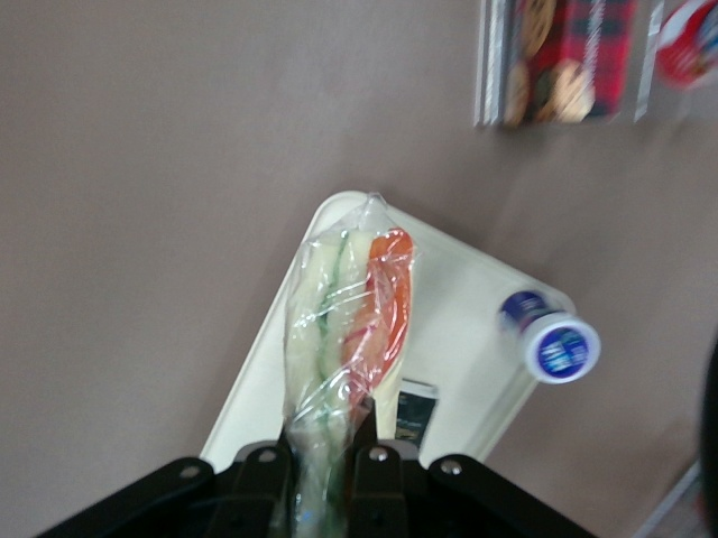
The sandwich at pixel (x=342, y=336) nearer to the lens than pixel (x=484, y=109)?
yes
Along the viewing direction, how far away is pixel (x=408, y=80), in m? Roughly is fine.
0.35
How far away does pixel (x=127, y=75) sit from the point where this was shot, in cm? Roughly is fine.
35
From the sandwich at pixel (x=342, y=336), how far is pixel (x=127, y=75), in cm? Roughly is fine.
33
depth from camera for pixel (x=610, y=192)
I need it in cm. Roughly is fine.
38
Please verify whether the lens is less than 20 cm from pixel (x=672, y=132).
no
